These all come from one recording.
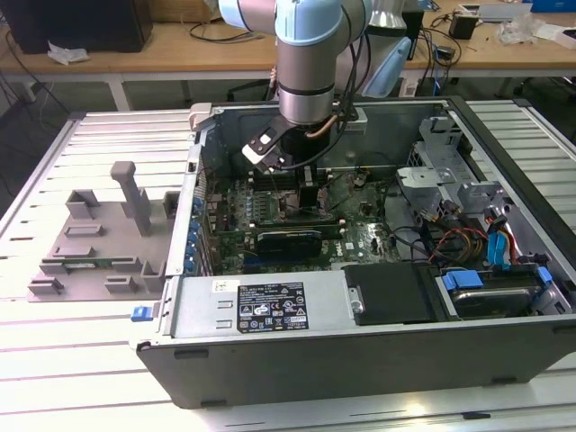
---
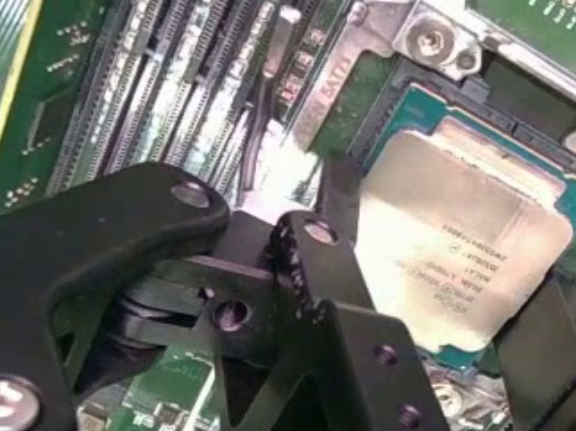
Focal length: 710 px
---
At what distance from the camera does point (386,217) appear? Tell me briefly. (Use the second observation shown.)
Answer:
Point (386,217) has a depth from the camera of 5.6 in.
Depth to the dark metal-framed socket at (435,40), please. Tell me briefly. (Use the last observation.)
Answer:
From the lens, the dark metal-framed socket at (435,40) is about 5.2 in away.
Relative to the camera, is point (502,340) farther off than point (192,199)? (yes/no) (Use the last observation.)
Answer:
yes
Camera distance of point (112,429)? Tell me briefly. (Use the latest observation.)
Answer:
The z-distance from the camera to point (112,429) is 7.5 in.
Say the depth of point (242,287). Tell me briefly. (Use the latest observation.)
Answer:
Point (242,287) has a depth from the camera of 4.3 in.
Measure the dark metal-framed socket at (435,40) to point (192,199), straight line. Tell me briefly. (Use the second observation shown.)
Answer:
As the crow flies, the dark metal-framed socket at (435,40) to point (192,199) is 2.2 in.
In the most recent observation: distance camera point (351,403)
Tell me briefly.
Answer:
Measured from the camera, point (351,403) is 3.1 in away.
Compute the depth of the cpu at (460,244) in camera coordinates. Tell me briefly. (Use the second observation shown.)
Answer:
Relative to the camera, the cpu at (460,244) sits at a depth of 5.6 in.
